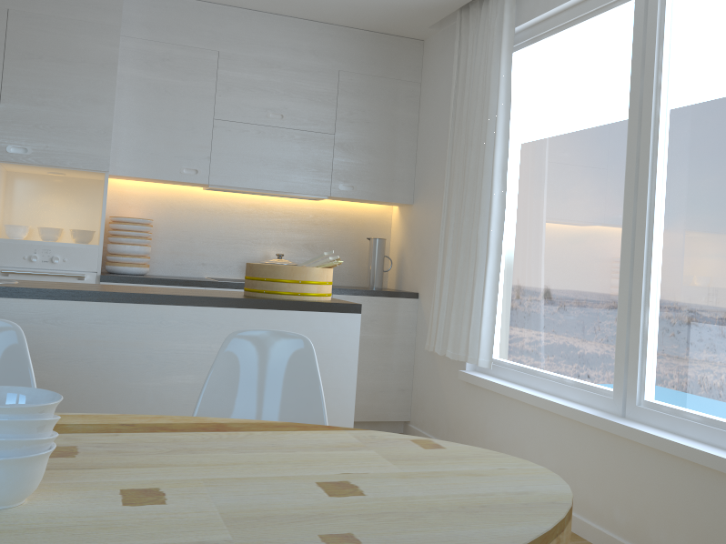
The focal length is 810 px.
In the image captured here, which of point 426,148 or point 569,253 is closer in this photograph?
point 569,253

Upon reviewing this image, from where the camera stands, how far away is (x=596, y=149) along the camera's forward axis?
3.72 meters

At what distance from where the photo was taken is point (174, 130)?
501 cm

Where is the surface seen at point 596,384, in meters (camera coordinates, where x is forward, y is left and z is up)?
(3.63, -1.06, -0.51)

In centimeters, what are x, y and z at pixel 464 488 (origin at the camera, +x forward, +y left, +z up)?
(145, -18, -39)

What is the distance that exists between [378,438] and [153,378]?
1.48 meters

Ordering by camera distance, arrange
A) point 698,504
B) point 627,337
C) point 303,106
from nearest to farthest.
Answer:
1. point 698,504
2. point 627,337
3. point 303,106

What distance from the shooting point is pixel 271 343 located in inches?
95.5

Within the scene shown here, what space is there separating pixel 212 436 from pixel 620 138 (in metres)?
2.52

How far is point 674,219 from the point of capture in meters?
3.19

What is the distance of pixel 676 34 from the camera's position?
323 centimetres

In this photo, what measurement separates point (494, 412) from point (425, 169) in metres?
1.82

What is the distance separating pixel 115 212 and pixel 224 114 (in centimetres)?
97

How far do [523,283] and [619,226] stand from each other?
0.84 metres

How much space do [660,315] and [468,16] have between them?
2402mm

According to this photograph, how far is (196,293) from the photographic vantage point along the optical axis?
3311 mm

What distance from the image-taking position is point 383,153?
5469 mm

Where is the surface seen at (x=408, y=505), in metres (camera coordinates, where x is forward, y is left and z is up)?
(1.33, -0.08, -0.38)

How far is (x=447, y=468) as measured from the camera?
1.59 meters

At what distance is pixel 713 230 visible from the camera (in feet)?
9.81

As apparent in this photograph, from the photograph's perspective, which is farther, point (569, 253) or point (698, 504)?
point (569, 253)

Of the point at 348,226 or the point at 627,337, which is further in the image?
the point at 348,226

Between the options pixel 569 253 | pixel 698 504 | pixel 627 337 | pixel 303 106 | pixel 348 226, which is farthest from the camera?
pixel 348 226
